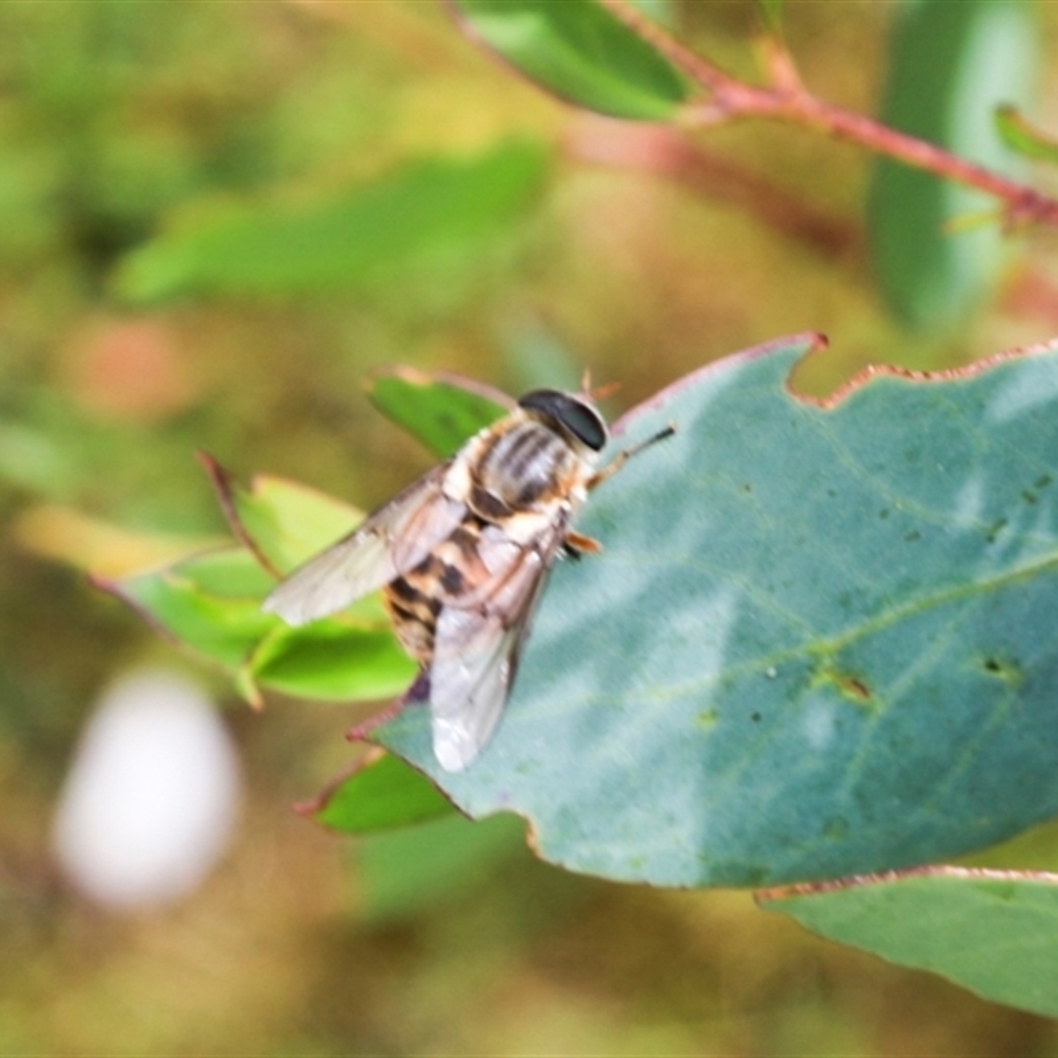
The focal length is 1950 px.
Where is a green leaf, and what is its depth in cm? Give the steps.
Position in the image: (341, 230)
Edge pixels: (115, 282), (540, 183)
Size in the image = √((540 - 115)² + (282 - 183)²) = 436 px
Physical size ≈ 3.6 cm
Distance from the camera = focal length · physical size / size in the image = 1950 · 3.6 / 436 = 16.1 cm
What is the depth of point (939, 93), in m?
0.134
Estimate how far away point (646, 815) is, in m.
0.087
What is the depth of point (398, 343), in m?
0.205
